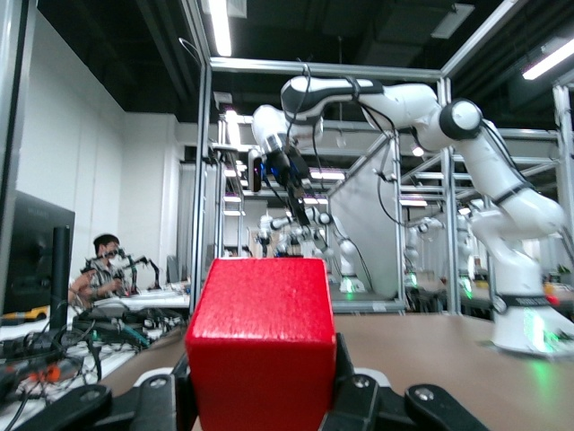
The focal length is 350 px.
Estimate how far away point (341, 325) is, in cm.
133.7
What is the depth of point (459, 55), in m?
1.581
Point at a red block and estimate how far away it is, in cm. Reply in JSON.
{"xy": [260, 338], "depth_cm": 11.4}
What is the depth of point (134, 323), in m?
1.176
